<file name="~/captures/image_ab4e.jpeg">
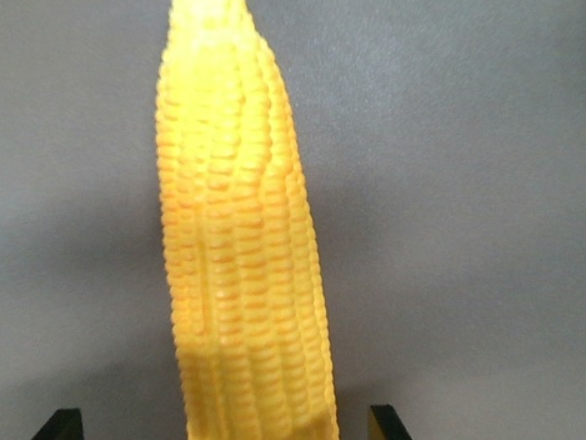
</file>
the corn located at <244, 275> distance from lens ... 5.6 inches
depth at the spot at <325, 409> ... 6.0 inches
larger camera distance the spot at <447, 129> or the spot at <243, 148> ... The spot at <447, 129>
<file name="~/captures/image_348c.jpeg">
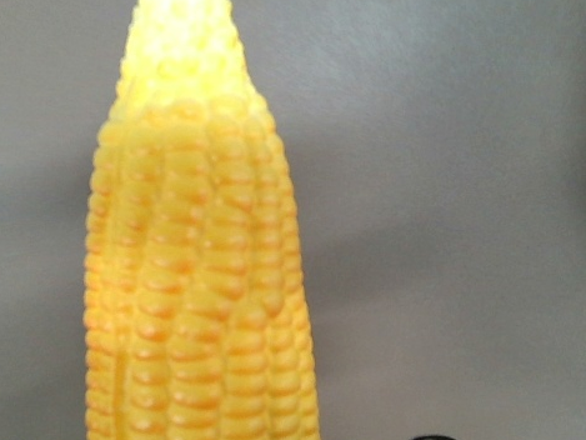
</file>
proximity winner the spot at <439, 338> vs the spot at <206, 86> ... The spot at <206, 86>
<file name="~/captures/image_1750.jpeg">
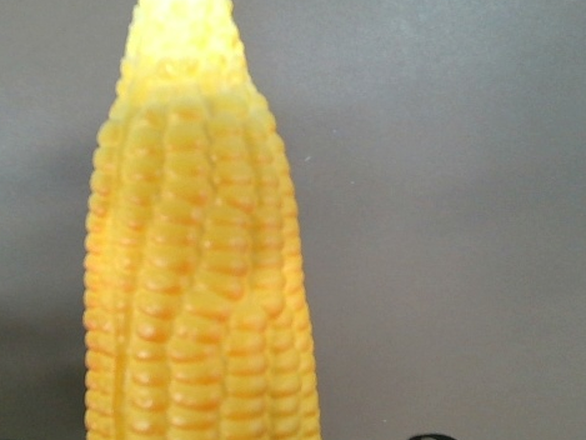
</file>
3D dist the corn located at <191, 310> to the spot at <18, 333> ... 13.7 inches
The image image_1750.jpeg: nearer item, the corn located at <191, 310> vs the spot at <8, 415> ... The corn located at <191, 310>
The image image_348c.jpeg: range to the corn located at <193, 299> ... 3.5 inches
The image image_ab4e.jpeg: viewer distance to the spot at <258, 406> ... 5.7 inches
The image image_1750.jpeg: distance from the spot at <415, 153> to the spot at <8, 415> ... 15.2 inches
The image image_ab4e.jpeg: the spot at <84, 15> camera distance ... 6.5 inches
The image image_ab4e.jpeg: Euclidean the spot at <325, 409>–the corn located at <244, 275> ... 2.1 inches
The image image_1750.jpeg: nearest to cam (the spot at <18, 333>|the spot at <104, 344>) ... The spot at <104, 344>
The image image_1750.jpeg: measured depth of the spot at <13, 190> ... 13.1 inches
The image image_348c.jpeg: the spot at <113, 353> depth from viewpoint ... 3.5 inches
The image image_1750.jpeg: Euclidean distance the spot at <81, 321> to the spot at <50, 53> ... 7.7 inches
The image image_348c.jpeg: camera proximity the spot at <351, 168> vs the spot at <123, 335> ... The spot at <123, 335>
